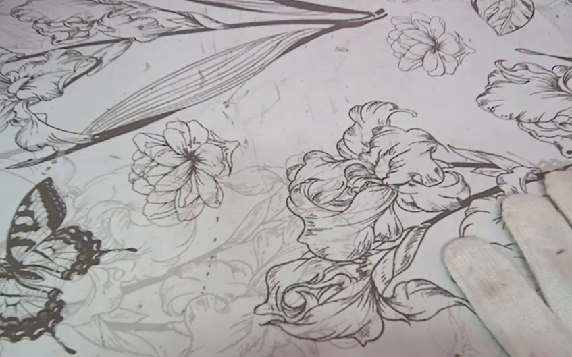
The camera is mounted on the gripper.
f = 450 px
Q1. Tell me how far it is between point x=120, y=73 and point x=512, y=323. I need it in cm. Reply in plain English.
A1. About 24.5cm.

Q2. how far apart point x=377, y=161 and point x=187, y=152
I need it in cm. Reply in plain English.
A2. About 9.9cm.

Q3. How far is point x=120, y=73 from me, looking through this camera (cm)? Reply in plain English.
A3. Looks like 28.3cm.

Q4. How far does the camera sit from point x=377, y=161 (cm)? Reply in plain English.
A4. Around 23.7cm.

Q5. is point x=570, y=69 more distant from the lens than point x=512, y=323
A5. yes

